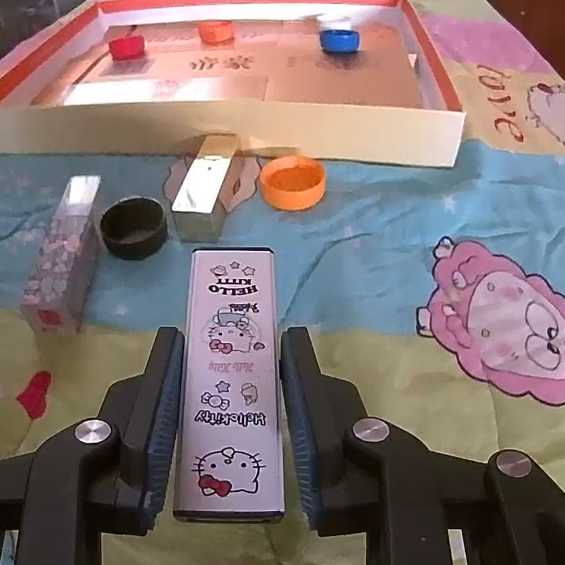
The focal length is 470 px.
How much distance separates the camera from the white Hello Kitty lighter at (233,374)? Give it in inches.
Roughly 4.4 inches.
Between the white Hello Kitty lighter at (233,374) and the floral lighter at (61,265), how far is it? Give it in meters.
Roughly 0.097 meters.
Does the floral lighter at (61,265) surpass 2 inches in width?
No.
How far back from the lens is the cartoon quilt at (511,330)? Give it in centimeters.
Roughly 15.4 centimeters.
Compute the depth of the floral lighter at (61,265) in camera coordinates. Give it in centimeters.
Roughly 17.7 centimeters.
